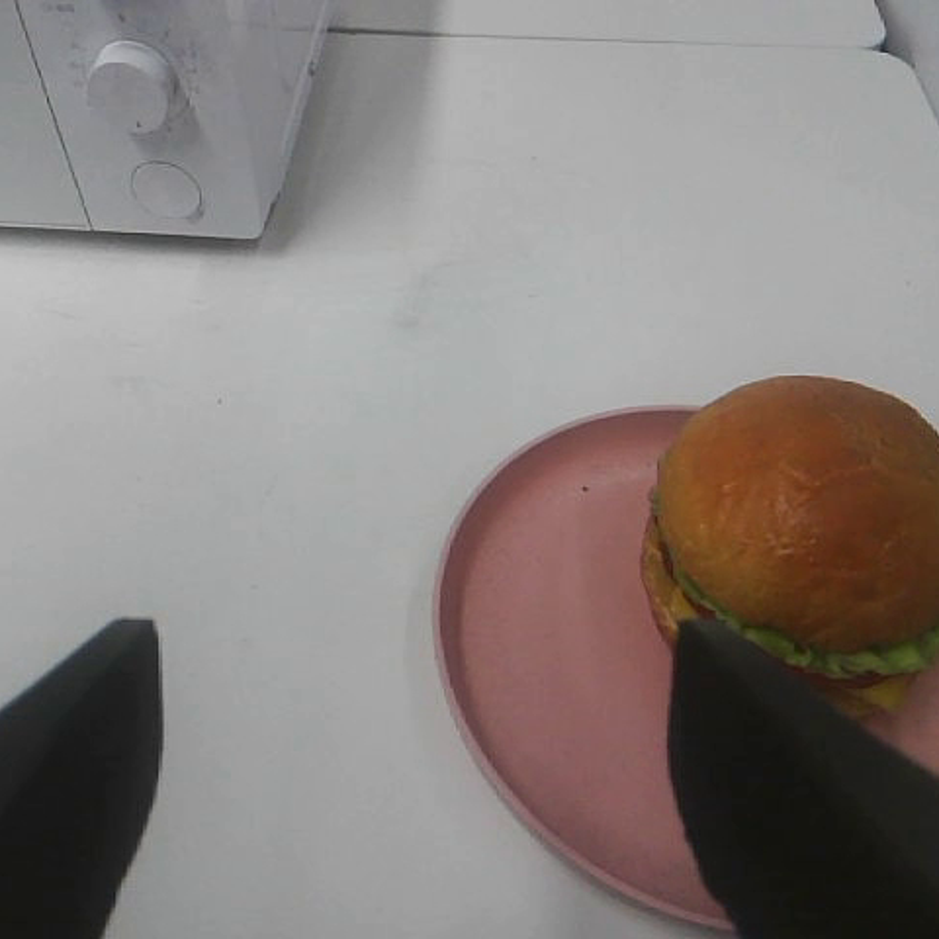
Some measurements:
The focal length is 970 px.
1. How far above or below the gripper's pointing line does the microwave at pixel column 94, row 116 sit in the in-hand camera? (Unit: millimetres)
Jog 46 millimetres up.
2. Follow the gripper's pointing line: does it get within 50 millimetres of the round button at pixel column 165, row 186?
no
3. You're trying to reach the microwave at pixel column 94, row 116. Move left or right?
That's left.
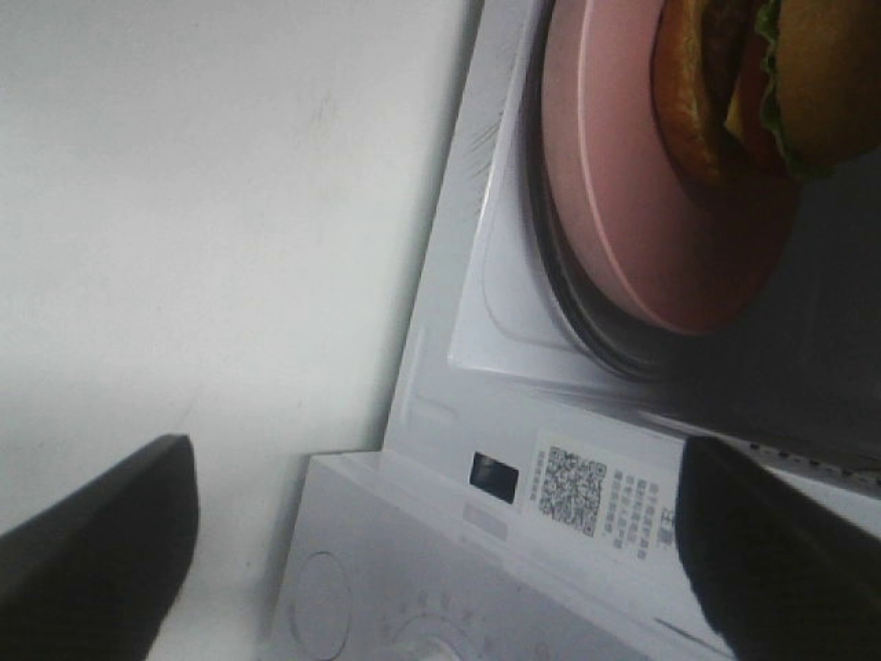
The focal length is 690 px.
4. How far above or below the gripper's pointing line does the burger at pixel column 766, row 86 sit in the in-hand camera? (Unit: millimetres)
Jog 55 millimetres up.
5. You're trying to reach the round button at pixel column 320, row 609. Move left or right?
That's left.
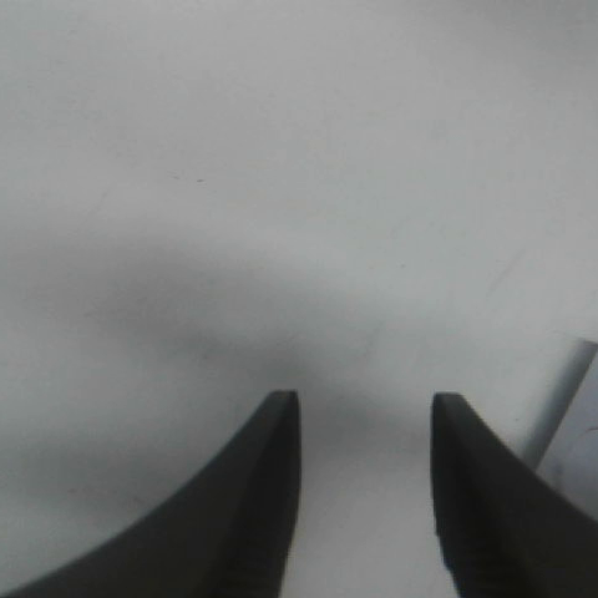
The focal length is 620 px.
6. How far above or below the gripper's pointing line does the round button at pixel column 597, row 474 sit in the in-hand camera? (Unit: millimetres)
Jog 92 millimetres down.
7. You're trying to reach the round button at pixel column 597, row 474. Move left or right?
That's right.
